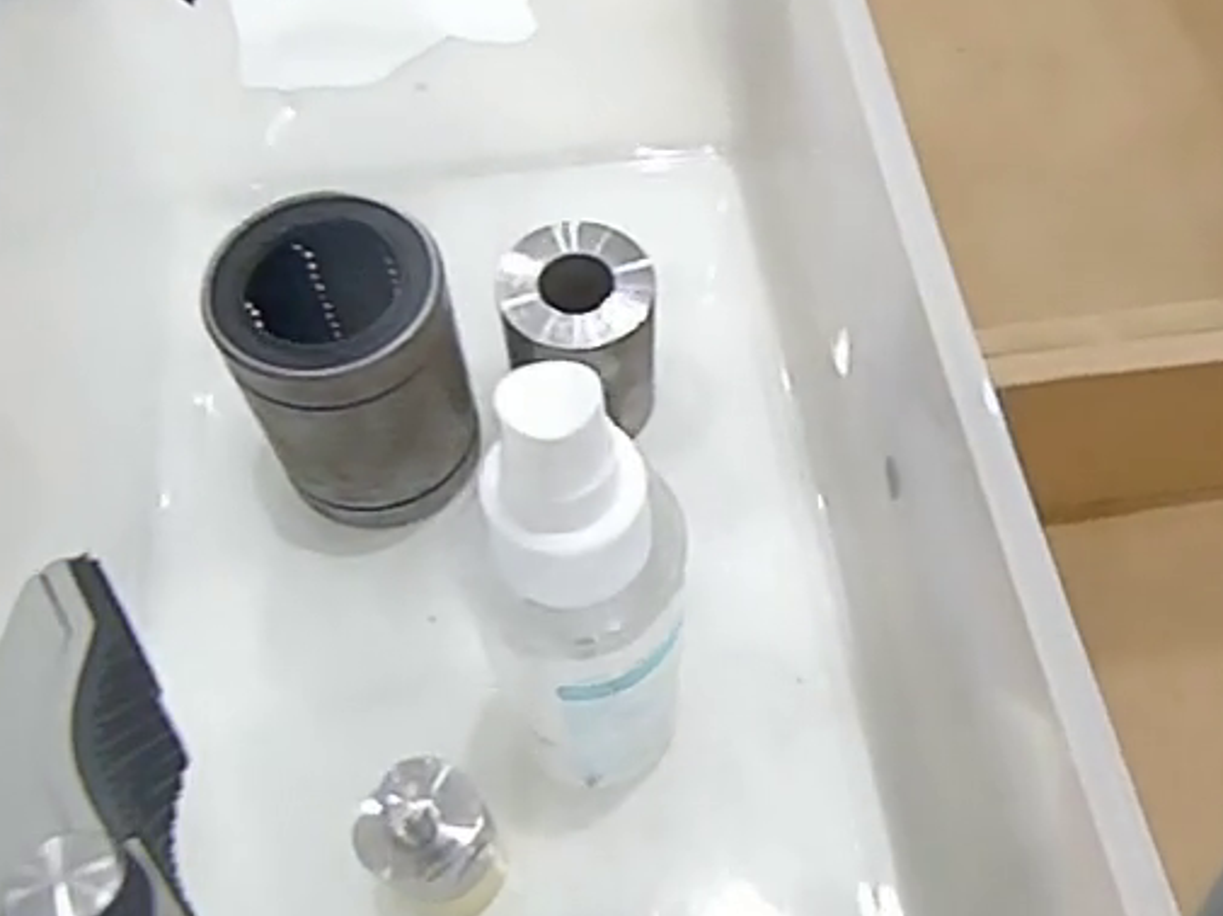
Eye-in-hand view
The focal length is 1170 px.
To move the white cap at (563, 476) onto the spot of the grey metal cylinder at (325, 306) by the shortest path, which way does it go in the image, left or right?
left

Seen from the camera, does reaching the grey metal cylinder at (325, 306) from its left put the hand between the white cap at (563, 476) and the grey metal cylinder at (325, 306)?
no

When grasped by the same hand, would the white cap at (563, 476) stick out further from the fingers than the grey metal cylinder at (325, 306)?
no

